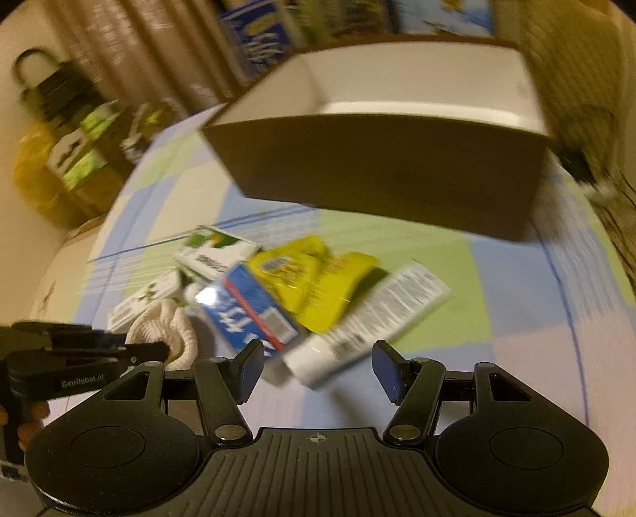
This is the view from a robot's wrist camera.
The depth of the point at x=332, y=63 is 38 cm.
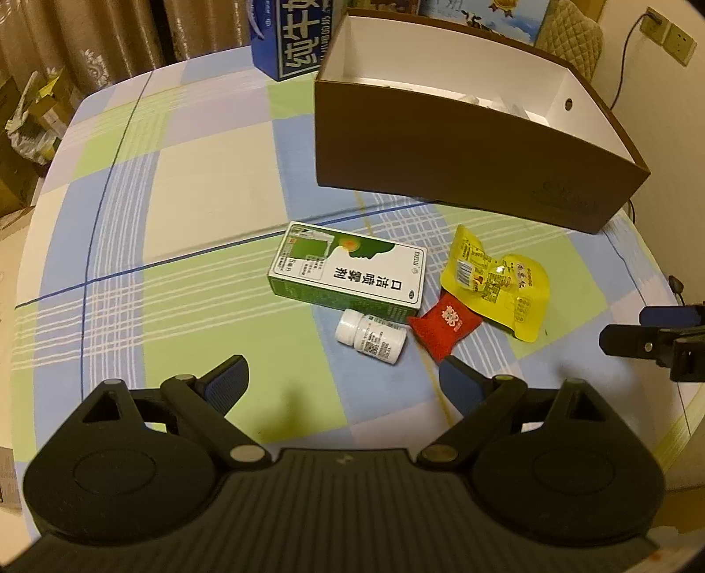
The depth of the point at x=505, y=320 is 24 cm.
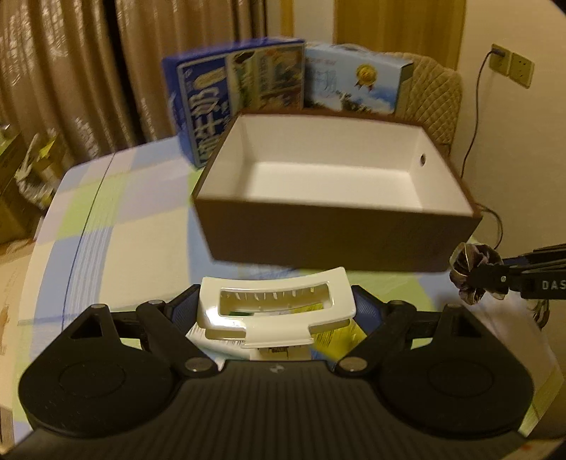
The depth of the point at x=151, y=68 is 114 cm.
